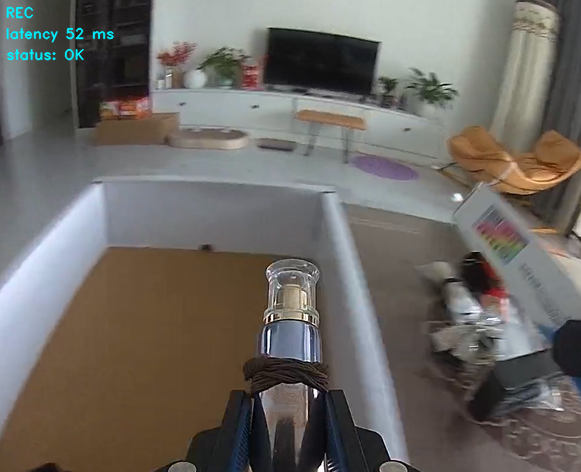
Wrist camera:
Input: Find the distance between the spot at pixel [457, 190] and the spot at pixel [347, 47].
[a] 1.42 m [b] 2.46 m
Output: [a] 1.42 m
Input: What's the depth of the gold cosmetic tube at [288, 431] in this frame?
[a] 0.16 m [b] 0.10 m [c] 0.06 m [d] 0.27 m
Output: [b] 0.10 m
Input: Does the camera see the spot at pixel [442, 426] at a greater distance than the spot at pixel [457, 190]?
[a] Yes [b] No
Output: [b] No
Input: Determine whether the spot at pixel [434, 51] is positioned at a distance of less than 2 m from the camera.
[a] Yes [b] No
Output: [b] No
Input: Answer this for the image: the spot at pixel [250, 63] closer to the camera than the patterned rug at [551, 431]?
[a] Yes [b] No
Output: [b] No
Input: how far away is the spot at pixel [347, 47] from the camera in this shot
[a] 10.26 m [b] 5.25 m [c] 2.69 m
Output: [c] 2.69 m
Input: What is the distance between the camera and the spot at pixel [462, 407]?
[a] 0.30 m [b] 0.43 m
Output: [a] 0.30 m
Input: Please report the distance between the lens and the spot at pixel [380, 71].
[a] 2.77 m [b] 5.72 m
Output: [a] 2.77 m
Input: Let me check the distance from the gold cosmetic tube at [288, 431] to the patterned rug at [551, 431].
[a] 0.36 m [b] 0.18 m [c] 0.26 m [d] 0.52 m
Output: [a] 0.36 m
